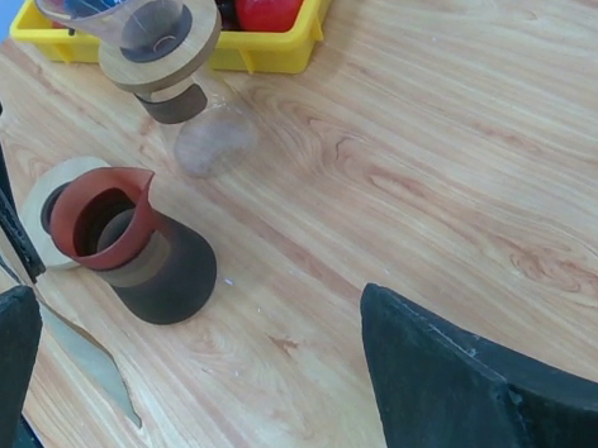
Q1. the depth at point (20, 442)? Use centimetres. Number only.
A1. 43.1

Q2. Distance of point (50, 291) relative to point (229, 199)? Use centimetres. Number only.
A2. 19.8

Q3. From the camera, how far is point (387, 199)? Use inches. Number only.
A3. 18.2

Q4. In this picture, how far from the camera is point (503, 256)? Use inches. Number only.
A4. 16.6

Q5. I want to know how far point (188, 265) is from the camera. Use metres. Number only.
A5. 0.424

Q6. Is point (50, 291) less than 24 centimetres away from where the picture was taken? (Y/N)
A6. N

